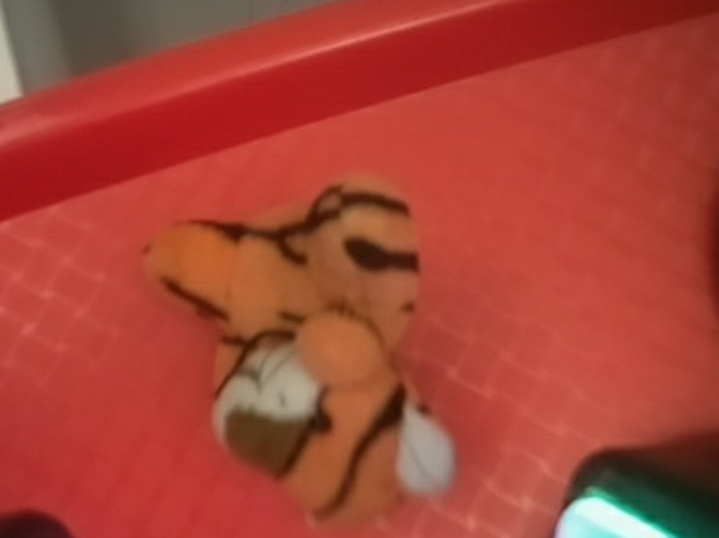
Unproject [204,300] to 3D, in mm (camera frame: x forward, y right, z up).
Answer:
(110, -27, -5)

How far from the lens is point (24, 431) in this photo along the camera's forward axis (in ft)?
0.393

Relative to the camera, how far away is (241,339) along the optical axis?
0.107m

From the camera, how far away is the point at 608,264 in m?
0.133

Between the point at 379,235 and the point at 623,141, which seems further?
the point at 623,141

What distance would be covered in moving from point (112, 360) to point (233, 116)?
5.5cm

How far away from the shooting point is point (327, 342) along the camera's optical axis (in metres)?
0.090

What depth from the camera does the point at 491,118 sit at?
138 mm

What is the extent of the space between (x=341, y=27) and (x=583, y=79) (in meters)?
0.055

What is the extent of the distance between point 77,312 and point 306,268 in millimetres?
57

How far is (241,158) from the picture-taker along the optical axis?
0.133 meters

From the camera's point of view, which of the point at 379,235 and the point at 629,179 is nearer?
the point at 379,235

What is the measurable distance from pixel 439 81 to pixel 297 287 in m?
0.063

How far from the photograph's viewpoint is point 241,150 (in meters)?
0.134

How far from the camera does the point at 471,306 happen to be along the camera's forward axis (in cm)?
12.9

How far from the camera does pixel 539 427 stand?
0.409ft

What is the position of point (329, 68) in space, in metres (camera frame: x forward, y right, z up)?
(0.128, -0.006, 0.040)

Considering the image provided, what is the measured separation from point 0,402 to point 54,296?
0.078 ft

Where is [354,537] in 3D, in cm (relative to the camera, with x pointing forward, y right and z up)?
(11.9, -0.1, -5.2)

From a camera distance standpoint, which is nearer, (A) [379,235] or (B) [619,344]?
(A) [379,235]
